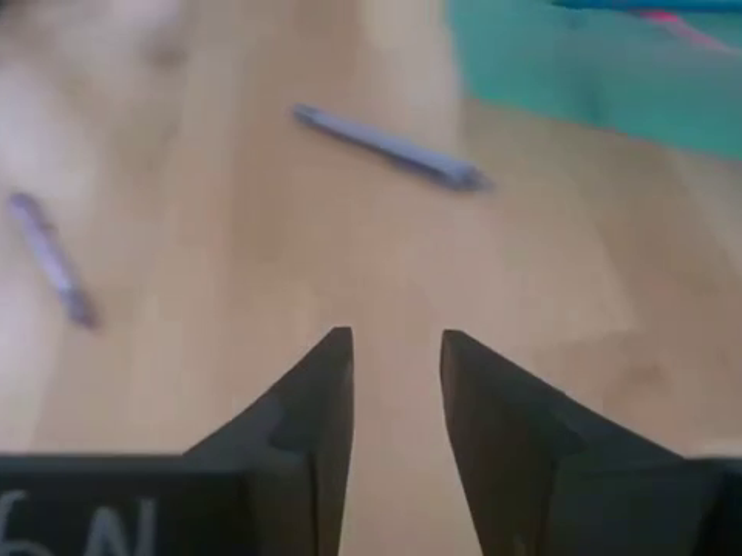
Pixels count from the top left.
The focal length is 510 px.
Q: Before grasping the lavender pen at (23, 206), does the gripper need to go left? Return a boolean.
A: true
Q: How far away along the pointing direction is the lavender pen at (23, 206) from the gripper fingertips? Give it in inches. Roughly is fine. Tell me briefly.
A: About 9 inches, forward only.
